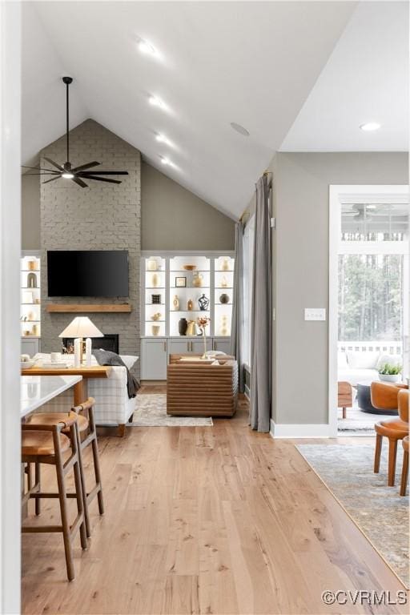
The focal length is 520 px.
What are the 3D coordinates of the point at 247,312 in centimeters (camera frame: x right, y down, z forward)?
(66, 8, 817)

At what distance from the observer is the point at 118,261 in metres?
8.99

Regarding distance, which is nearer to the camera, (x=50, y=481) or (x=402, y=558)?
(x=402, y=558)

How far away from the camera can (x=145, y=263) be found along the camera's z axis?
9367mm

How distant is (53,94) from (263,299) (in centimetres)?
459

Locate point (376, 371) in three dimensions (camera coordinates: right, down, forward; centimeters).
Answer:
(200, 75, 609)

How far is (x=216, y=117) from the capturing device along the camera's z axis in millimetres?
4980

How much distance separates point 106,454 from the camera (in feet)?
14.9

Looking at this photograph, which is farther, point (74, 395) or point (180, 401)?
point (180, 401)

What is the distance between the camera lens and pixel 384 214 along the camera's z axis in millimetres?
5324

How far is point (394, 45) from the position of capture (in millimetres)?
2990

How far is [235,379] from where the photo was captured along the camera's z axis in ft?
20.4

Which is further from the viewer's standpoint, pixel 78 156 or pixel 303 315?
pixel 78 156

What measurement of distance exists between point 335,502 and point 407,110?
2902 mm

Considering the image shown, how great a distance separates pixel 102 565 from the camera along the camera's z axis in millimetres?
2490

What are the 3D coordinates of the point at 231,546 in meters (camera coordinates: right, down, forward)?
(0.13, 1.23, 2.69)

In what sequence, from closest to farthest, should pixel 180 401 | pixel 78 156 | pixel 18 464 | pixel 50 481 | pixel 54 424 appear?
1. pixel 18 464
2. pixel 54 424
3. pixel 50 481
4. pixel 180 401
5. pixel 78 156

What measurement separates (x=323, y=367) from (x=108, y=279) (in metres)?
4.93

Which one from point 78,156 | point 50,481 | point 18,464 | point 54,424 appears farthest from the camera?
point 78,156

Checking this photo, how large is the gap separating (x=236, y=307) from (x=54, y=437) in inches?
248

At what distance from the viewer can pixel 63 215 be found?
913 cm

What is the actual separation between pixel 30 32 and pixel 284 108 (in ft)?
10.9

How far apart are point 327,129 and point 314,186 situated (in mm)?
776
